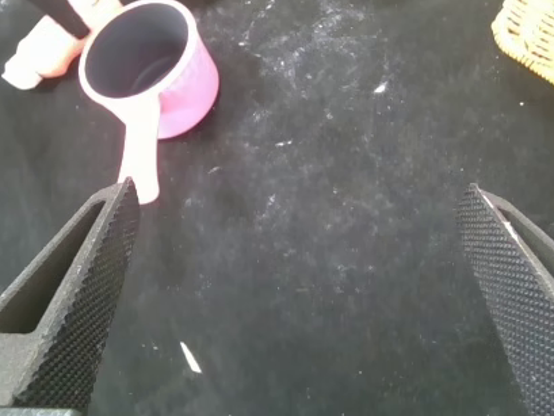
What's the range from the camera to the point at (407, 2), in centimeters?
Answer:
Its depth is about 31.6 cm.
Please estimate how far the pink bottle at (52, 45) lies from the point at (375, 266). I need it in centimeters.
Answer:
Just about 32.5 cm.
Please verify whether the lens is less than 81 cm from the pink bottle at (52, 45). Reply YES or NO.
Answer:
YES.
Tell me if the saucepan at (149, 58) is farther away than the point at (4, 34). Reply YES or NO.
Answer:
NO.
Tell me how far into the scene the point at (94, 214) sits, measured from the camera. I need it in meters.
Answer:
I'd say 0.118 m.
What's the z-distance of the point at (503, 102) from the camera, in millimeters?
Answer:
269 mm, roughly.
